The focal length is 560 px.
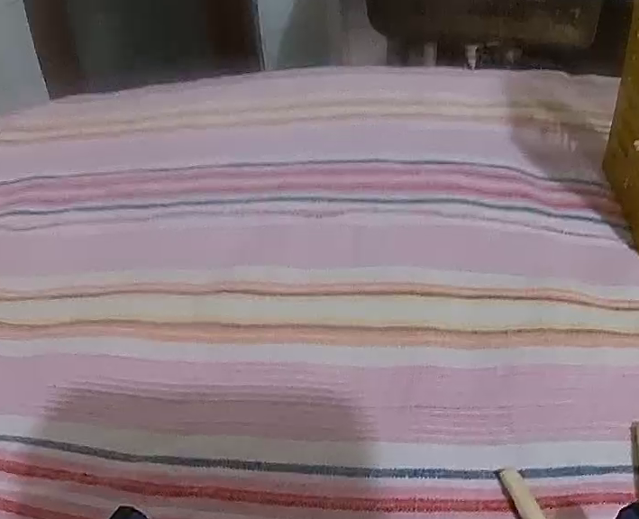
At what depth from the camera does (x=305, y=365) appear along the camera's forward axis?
158 mm

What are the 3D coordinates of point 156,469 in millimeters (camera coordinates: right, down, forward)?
(-44, 54, 135)

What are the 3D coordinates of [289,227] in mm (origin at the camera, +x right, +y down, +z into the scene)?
(-11, -12, 210)

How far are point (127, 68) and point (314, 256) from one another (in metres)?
1.521

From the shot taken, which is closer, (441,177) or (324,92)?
(441,177)

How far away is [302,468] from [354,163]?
14.7 centimetres

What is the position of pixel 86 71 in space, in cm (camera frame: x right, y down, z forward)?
(-69.3, -57.7, 149.2)

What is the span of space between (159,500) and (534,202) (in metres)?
0.177

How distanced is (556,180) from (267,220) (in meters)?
0.125

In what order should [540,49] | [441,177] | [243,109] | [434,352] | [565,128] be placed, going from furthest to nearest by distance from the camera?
[540,49] > [243,109] > [565,128] > [441,177] > [434,352]

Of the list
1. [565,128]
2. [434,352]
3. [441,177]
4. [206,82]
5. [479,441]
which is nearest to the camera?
[479,441]

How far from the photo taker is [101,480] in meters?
0.133

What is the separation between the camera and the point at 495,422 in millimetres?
137

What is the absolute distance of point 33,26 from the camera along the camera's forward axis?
54.43 inches

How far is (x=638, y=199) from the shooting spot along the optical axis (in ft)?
0.648

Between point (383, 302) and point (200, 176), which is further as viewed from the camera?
point (200, 176)

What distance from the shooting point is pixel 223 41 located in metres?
1.445

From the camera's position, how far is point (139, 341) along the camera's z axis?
171mm

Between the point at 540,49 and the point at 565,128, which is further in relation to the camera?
the point at 540,49

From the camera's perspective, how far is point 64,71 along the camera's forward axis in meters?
1.485

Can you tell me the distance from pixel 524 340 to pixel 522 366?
11 mm

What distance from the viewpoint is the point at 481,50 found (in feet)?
3.088

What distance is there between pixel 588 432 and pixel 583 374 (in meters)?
0.021
